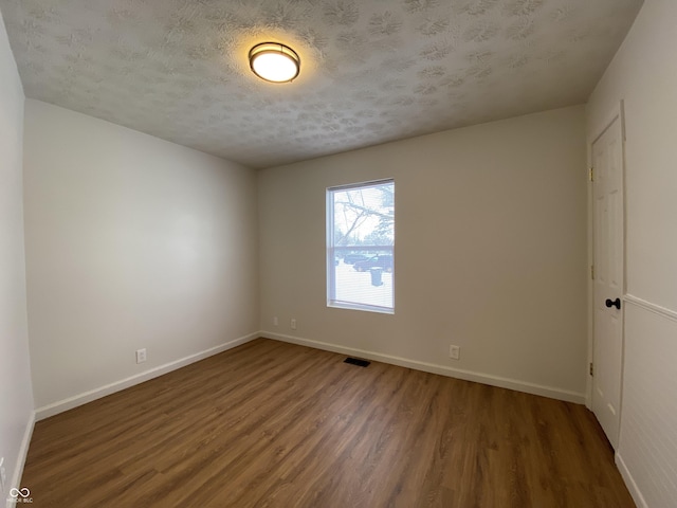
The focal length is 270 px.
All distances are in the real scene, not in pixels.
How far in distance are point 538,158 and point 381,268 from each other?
1.77m

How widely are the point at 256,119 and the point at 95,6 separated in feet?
3.98

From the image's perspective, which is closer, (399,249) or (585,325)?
(585,325)

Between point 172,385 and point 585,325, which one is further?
point 172,385

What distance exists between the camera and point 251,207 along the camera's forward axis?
3889mm

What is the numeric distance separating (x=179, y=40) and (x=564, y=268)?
3.11 meters

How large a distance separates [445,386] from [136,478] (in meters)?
2.35

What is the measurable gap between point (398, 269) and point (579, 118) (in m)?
1.96

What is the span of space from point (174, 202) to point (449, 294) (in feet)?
10.0

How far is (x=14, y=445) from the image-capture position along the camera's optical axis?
4.91 ft

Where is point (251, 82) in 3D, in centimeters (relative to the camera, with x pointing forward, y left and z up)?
(186, 60, 118)

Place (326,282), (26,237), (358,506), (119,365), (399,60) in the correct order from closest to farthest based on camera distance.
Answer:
(358,506) → (399,60) → (26,237) → (119,365) → (326,282)

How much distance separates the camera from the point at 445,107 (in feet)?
7.27

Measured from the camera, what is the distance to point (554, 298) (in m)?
2.27

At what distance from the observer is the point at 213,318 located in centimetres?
335

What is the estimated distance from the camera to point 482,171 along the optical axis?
8.28 feet

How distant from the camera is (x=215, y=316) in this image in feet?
11.1

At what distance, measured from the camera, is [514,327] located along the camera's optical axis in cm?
242

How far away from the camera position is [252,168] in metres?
3.89

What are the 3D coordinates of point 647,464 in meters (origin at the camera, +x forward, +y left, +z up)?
(1.26, -1.45, -0.98)

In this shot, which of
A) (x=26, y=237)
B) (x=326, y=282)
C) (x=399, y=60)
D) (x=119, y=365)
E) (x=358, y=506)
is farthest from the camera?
(x=326, y=282)

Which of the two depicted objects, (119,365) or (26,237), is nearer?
(26,237)

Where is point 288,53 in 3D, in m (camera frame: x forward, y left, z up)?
(1.54, 0.29, 1.15)
